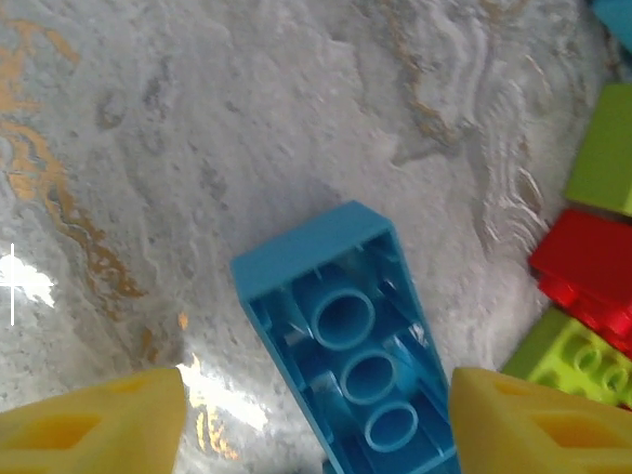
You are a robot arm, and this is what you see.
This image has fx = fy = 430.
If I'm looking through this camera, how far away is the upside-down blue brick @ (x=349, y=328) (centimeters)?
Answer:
8.8
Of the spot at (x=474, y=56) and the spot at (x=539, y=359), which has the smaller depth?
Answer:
spot at (x=474, y=56)
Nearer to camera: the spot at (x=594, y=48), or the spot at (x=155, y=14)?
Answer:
spot at (x=155, y=14)
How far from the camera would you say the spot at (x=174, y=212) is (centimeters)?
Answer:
9.0
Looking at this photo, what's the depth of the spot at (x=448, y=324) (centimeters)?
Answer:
12.2
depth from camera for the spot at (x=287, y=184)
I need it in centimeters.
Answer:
9.6
